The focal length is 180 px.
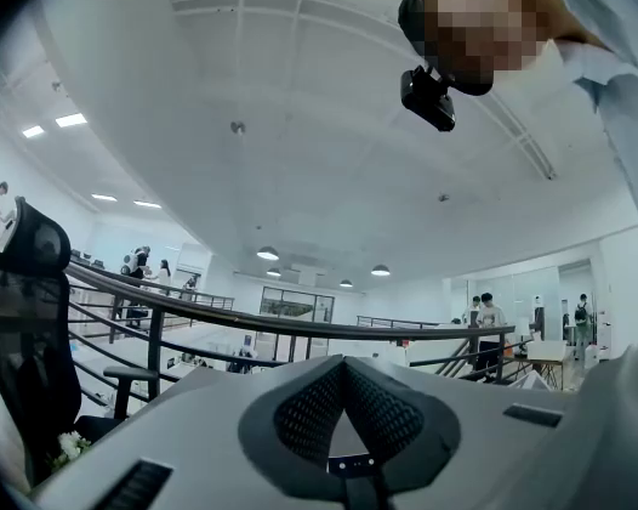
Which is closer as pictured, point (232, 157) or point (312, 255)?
point (232, 157)

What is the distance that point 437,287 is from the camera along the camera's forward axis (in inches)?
167.20

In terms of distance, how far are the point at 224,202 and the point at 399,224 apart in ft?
14.09

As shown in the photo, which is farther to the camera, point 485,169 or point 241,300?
point 241,300

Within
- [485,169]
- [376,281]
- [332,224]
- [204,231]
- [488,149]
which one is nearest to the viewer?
[488,149]

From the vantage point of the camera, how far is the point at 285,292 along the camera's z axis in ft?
22.39

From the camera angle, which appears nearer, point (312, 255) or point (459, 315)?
point (459, 315)

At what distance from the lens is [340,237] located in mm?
5454

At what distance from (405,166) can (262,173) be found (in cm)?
267.9

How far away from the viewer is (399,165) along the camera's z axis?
8.959 ft

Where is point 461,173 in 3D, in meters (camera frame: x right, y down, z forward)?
(2.410, -1.468, 2.439)

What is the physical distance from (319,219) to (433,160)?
3.01 meters

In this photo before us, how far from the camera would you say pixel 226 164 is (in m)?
3.30

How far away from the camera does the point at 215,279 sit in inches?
214.13

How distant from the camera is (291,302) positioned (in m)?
6.72

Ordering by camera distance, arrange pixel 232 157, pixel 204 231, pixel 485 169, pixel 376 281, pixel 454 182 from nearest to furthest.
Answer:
pixel 485 169
pixel 454 182
pixel 232 157
pixel 204 231
pixel 376 281

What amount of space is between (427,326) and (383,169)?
4094 millimetres

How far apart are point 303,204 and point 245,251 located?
133.04 inches

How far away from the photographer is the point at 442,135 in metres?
1.98

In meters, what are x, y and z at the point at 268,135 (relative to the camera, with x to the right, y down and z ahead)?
(-0.843, -1.897, 2.635)

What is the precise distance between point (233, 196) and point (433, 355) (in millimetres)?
5359

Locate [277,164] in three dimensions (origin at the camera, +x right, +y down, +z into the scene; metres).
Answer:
(-0.801, -1.667, 3.214)

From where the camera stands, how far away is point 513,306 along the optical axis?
2940 mm
